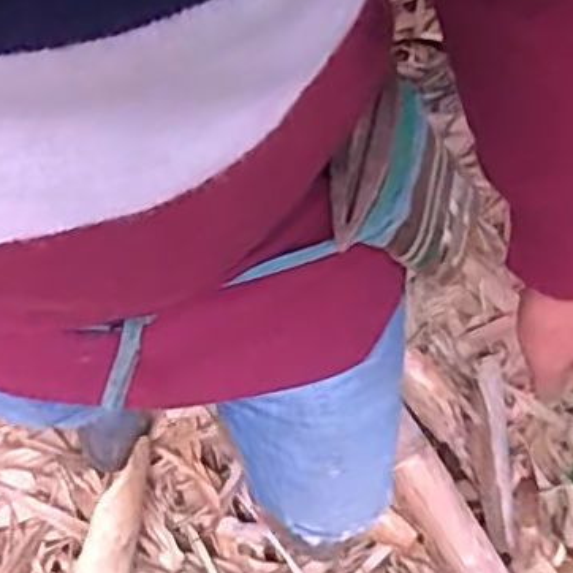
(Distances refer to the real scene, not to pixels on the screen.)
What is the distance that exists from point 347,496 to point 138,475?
57.6 cm

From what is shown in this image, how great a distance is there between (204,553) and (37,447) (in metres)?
0.297

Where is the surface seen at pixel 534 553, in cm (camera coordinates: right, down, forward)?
(38.6, 41.6, 138.0)

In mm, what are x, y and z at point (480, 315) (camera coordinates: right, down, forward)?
(315, 48, 1455)

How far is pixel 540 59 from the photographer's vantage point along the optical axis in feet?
1.248

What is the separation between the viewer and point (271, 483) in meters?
0.716

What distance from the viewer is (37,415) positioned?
0.635 meters

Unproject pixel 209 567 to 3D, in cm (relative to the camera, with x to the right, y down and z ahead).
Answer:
(-11.5, 42.1, 130.3)

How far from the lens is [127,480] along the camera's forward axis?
119.1 centimetres

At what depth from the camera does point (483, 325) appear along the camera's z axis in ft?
4.765

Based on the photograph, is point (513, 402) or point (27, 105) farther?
point (513, 402)

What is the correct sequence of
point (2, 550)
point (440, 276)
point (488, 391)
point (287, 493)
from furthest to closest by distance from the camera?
point (488, 391) > point (2, 550) > point (287, 493) > point (440, 276)

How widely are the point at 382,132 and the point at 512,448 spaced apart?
1044mm

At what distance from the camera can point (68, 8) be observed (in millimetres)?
190

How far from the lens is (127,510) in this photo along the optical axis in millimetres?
1176

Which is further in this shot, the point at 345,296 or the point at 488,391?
the point at 488,391

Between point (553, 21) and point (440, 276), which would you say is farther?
point (440, 276)

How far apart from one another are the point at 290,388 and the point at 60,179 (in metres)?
0.332

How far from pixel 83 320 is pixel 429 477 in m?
0.934

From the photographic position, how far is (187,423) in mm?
1282

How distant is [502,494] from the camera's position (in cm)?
138.5

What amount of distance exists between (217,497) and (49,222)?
99.1 cm

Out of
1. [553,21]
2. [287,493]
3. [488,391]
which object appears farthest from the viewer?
[488,391]
